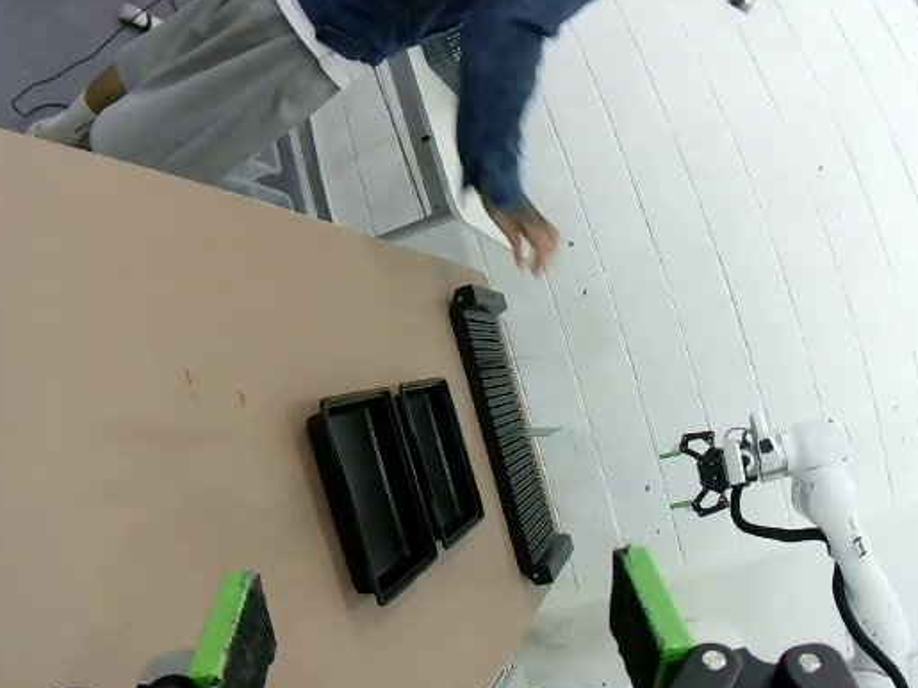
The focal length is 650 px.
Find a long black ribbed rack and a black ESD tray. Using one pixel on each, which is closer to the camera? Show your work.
Long black ribbed rack: pixel (544, 548), depth ≈ 103.1 cm
Black ESD tray: pixel (355, 432), depth ≈ 63.6 cm
Compare the depths: 63.6 < 103.1
Answer: black ESD tray
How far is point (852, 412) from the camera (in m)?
1.741
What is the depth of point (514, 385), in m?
1.128
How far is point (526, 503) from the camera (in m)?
1.015
